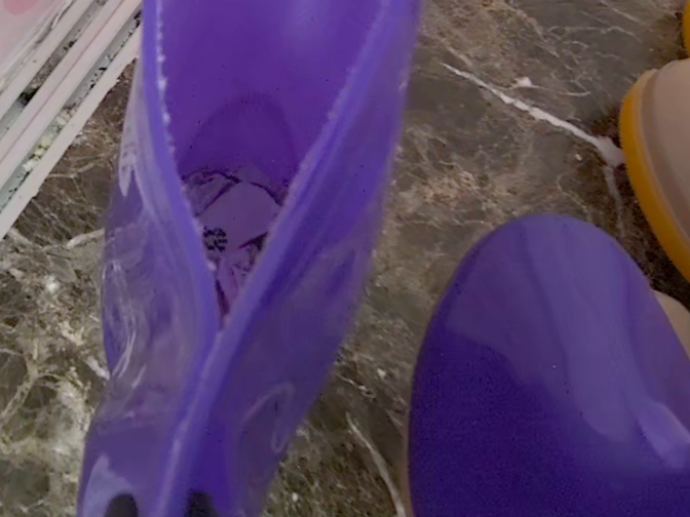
Need depth of the spot at (562, 173) from the camera. Report lengths in m.
Answer:
About 0.425 m.
What's the depth to the spot at (666, 5) in m?
Answer:
I'd estimate 0.472 m.
Estimate the distance from the camera to the spot at (372, 410). Report lengths in m.
Answer:
0.367 m.
distance from camera to the spot at (627, 110) in m?
Answer:
I'd say 0.415 m.
The spot at (277, 487) is how far from the camera in m?
Answer:
Somewhere near 0.347 m.
Let me know whether the spot at (25, 427) is farther from the camera than 0.2 m. True or false?
Answer:
True.
Based on this photo, what's the distance between the spot at (25, 427) and the spot at (562, 173) in m?
Answer:
0.313 m
Give the depth of the spot at (58, 507) relative to the camera. Report lengths in m.
Answer:
It's about 0.318 m away.
